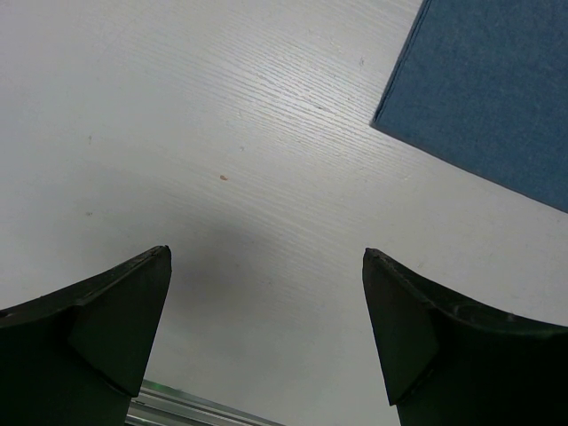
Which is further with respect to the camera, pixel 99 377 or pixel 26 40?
pixel 26 40

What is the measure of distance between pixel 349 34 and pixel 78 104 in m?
0.230

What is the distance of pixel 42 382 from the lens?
7.1cm

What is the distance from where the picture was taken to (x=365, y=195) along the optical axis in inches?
12.23

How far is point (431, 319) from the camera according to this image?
81 mm

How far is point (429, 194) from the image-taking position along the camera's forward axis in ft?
1.030

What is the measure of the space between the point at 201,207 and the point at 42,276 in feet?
0.512

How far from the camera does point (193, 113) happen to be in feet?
0.951

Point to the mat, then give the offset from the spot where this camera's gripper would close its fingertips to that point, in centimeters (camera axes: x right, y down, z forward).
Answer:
[498, 89], offset (19.7, -12.7, 15.0)

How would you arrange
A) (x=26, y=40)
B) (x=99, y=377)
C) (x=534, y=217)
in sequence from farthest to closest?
(x=534, y=217) > (x=26, y=40) > (x=99, y=377)

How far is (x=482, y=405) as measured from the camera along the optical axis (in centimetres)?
6.6

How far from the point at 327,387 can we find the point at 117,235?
0.246 m

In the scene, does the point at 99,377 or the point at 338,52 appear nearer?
the point at 99,377

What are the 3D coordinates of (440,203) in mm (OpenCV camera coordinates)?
(149, -12, 316)

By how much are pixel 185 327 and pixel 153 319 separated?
0.675ft

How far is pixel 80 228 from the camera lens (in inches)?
11.86

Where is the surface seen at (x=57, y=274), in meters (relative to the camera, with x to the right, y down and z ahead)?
(-0.196, 0.052, 0.307)

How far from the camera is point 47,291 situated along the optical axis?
1.016 feet
